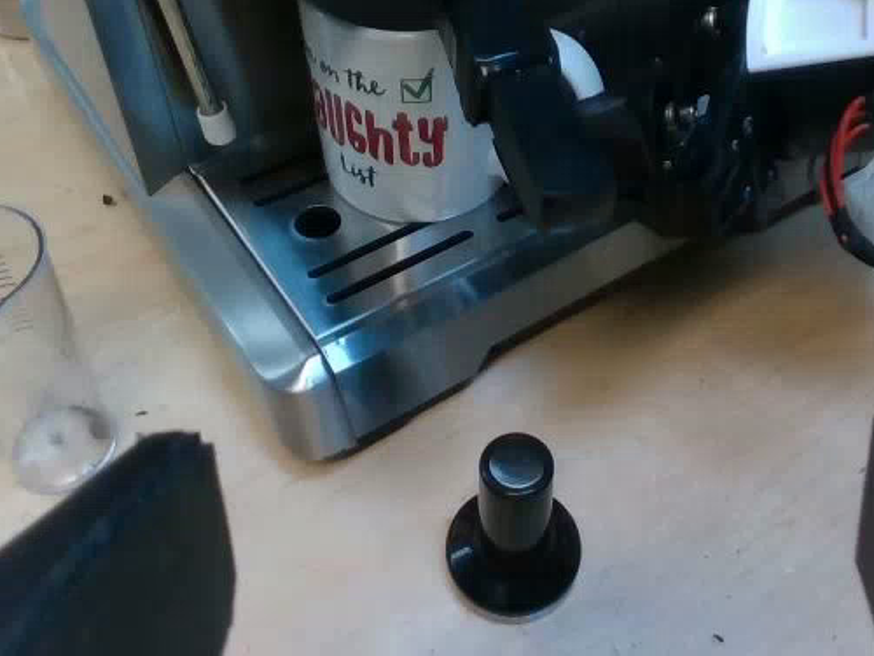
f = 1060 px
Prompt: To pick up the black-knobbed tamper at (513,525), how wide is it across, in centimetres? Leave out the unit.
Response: 4.6

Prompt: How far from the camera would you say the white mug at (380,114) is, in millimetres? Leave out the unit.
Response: 386

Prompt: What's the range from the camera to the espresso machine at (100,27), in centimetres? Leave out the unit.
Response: 39.3

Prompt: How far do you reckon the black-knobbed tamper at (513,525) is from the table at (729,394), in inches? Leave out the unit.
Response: 5.2

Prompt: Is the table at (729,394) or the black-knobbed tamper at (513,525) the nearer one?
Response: black-knobbed tamper

